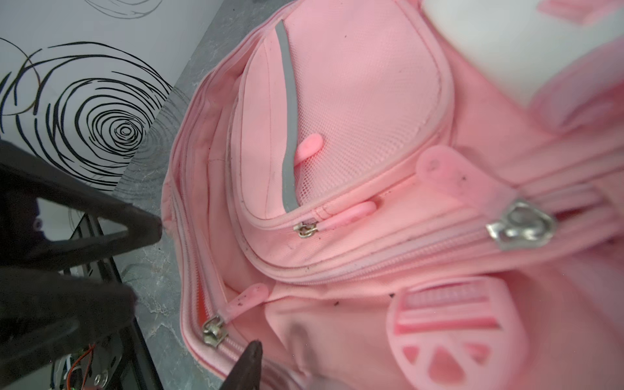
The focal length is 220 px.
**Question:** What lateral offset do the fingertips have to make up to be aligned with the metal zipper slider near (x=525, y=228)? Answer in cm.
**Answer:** right 6.0

